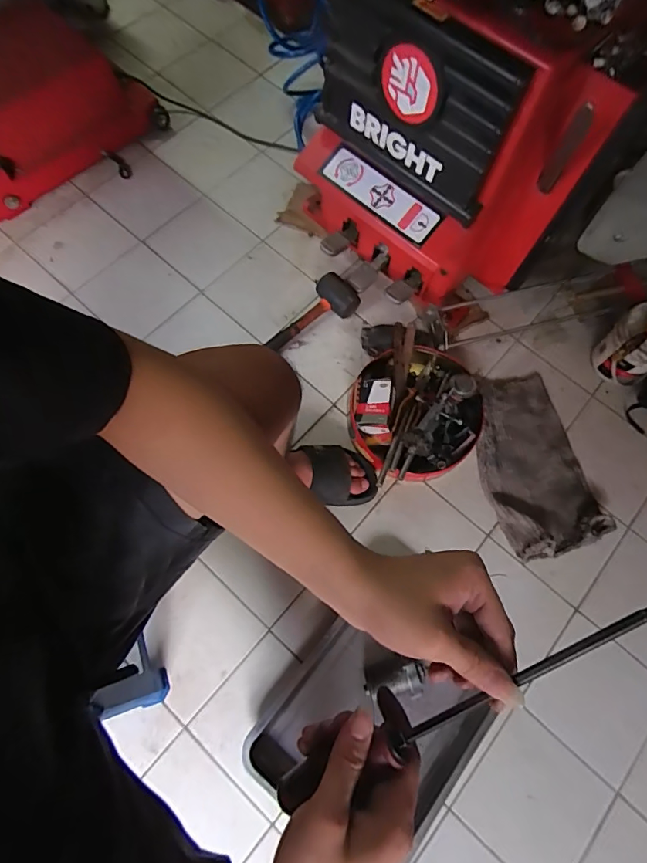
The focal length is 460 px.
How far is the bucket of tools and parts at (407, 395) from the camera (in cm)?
89.9
